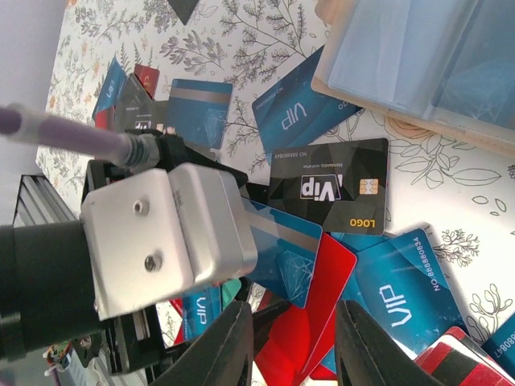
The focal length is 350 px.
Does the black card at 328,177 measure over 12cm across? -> no
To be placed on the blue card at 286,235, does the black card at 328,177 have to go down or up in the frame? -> down
